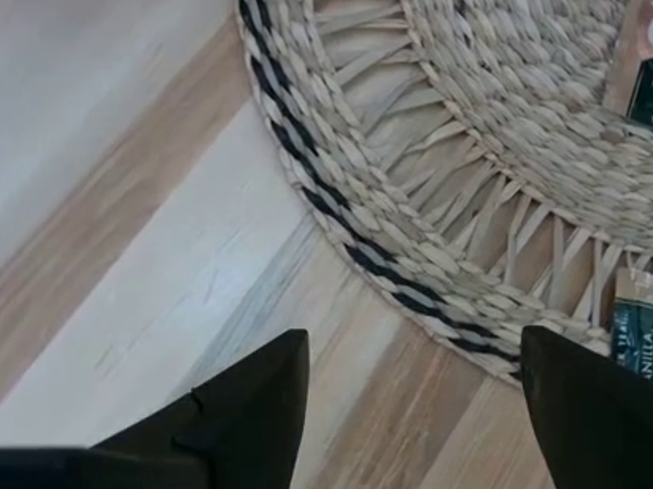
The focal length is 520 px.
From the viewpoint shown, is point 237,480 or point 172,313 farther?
point 172,313

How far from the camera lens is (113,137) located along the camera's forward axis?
19.2cm

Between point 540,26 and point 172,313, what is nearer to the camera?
point 172,313

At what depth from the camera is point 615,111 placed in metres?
0.194

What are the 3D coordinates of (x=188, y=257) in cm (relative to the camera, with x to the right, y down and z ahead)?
(-4.8, 0.5, 18.4)

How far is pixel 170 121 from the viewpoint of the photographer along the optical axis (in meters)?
0.194

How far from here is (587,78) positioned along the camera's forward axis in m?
0.198

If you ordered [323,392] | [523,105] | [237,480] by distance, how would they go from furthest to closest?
[523,105], [323,392], [237,480]

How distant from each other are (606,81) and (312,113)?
0.117 m

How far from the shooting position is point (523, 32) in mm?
202

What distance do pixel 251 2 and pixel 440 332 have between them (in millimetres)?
143

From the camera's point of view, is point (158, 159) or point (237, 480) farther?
point (158, 159)

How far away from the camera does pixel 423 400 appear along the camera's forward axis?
0.176m

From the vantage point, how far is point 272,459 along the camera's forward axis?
3.21 inches

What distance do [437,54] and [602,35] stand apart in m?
0.069

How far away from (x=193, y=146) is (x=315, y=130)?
0.146ft

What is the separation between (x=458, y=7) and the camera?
0.204 metres

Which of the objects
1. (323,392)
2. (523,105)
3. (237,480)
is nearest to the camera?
(237,480)

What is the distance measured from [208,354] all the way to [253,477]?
0.109 meters

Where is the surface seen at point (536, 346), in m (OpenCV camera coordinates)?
(0.040, 0.019, 0.093)

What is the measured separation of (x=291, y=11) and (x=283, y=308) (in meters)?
0.113

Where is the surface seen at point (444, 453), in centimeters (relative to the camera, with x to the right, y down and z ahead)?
(4.1, 7.2, 17.2)

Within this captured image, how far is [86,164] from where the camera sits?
0.622 feet
